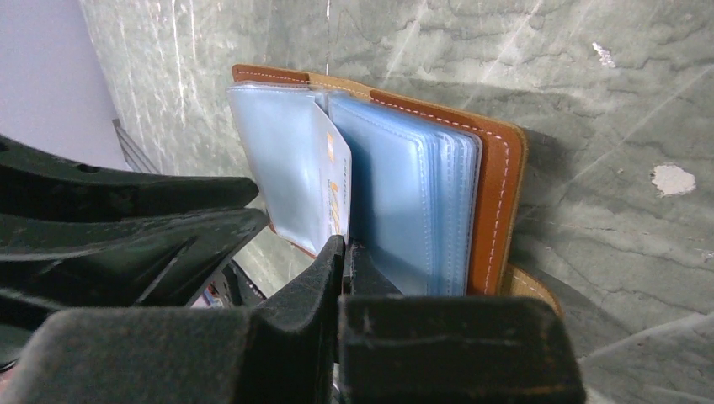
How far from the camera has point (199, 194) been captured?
0.645 feet

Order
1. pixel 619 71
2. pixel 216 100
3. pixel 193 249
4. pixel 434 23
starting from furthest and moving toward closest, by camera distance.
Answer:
1. pixel 216 100
2. pixel 193 249
3. pixel 434 23
4. pixel 619 71

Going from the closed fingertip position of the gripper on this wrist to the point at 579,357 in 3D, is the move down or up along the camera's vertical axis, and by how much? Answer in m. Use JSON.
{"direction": "down", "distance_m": 0.028}

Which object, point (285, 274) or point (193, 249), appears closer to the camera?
point (193, 249)

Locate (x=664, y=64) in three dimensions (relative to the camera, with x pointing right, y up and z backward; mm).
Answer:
(59, 27, -71)

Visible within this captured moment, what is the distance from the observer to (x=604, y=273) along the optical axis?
0.308 feet

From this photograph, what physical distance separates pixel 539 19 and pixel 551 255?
2.44 inches

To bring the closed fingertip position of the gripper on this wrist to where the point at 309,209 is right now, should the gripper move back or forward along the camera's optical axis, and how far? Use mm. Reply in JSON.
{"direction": "forward", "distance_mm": 33}

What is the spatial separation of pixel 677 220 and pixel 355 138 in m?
0.09

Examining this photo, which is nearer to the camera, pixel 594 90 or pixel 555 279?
pixel 594 90

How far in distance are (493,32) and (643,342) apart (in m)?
0.09

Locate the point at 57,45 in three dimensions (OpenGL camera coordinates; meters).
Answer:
(-0.404, 0.205, -0.477)

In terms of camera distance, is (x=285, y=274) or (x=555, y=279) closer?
(x=555, y=279)

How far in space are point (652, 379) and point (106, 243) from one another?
0.19 meters

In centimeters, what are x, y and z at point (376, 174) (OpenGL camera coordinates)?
(0.4, 0.9, -12.2)

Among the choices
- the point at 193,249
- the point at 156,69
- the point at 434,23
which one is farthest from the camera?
the point at 156,69

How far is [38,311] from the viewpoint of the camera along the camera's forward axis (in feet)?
0.49

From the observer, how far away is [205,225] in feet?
0.57

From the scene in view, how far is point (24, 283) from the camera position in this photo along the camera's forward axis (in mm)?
139

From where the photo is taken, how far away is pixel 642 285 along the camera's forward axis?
88 mm

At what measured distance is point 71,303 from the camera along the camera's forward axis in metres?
0.15

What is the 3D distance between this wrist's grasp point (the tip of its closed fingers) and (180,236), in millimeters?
83

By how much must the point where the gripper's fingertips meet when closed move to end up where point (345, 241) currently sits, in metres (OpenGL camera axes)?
(-0.001, 0.003, 0.013)

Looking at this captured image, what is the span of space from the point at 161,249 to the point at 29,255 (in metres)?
0.05

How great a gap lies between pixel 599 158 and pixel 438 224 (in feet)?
0.14

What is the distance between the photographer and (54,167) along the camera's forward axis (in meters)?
0.17

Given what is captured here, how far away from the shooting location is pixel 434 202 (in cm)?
10.5
